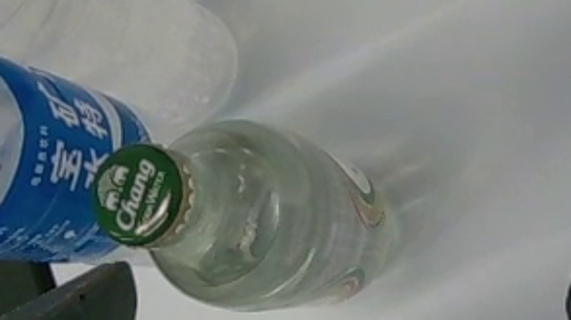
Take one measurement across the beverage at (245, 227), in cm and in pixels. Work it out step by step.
Physical size ≈ 5.9 cm
Edges: (245, 123), (245, 309)
Size in the image = 309 - 123 = 186 px
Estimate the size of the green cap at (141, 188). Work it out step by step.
Physical size ≈ 2.6 cm
Edges: (141, 145), (141, 244)
Size in the image = 244 - 145 = 99 px
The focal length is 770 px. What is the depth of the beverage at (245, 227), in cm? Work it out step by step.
Distance = focal length × physical size / size in the image = 770 × 5.9 / 186 = 24.4 cm
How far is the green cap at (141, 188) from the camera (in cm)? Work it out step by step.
Distance = focal length × physical size / size in the image = 770 × 2.6 / 99 = 20.2 cm
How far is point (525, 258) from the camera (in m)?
0.330
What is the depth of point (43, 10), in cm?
25.5
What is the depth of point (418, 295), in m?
0.342
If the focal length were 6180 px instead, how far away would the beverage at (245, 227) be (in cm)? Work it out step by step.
Distance = focal length × physical size / size in the image = 6180 × 5.9 / 186 = 196.0 cm
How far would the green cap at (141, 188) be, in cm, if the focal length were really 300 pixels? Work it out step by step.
Distance = focal length × physical size / size in the image = 300 × 2.6 / 99 = 7.9 cm
